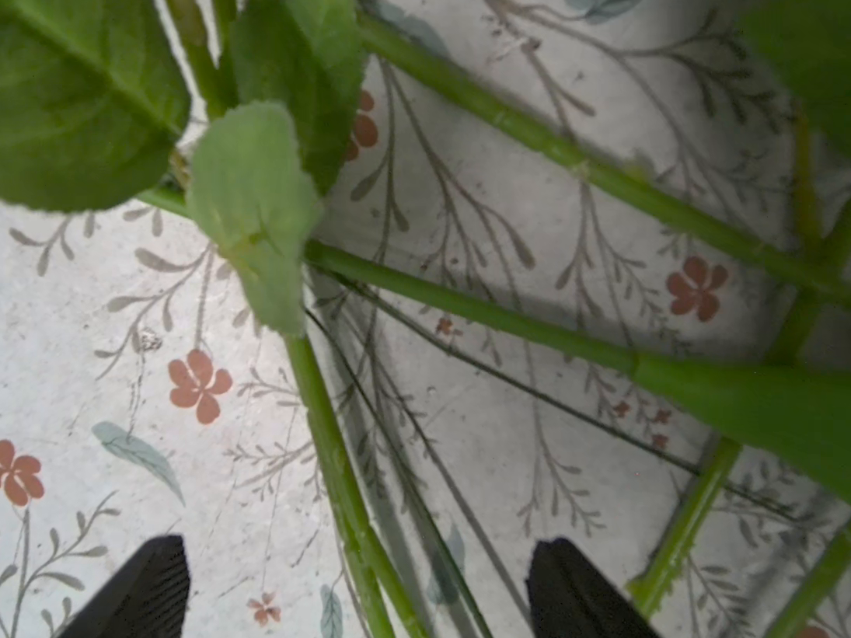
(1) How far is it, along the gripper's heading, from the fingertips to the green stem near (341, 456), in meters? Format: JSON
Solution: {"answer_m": 0.037}
